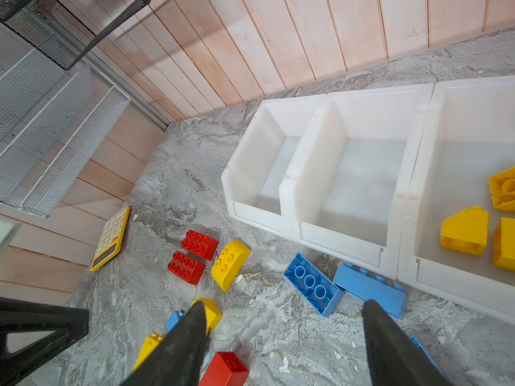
**Which side of the blue brick at column 316, row 287, right or left from the camera's view, can a gripper come in from sideways with no risk of bumping the small yellow lego at column 227, row 265?
(A) left (B) right**
B

**To guard the small yellow lego at column 227, row 265 against a sideways collision with the blue brick at column 316, row 287, on which side of the small yellow lego at column 227, row 265 should a bumper go, right or left?
(A) left (B) right**
B

